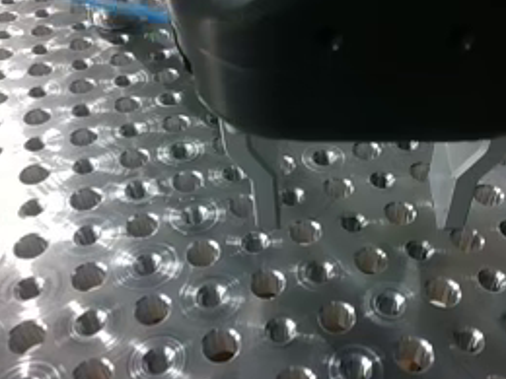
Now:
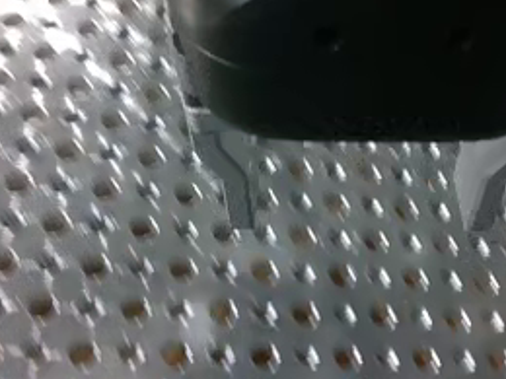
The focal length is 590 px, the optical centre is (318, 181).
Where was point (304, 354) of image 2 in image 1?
out of view
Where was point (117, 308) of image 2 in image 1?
out of view
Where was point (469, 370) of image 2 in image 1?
out of view
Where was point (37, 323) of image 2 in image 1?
out of view
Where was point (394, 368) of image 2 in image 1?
out of view
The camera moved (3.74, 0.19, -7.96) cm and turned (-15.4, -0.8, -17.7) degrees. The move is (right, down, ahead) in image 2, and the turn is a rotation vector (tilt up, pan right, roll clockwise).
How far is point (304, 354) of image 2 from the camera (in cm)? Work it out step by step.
Same point in image 1: out of view, so can't triangulate
Estimated depth ≈ 20.0 cm
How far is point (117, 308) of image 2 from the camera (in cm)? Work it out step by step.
Same point in image 1: out of view, so can't triangulate
Estimated depth ≈ 19.5 cm
